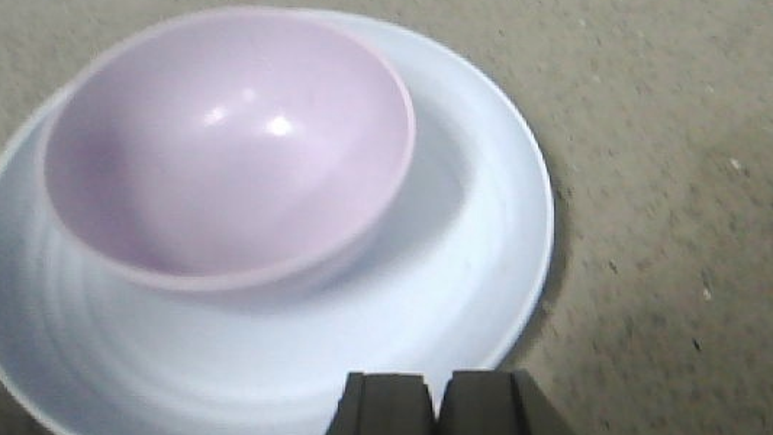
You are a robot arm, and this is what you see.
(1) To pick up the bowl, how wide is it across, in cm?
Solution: About 12.9 cm.
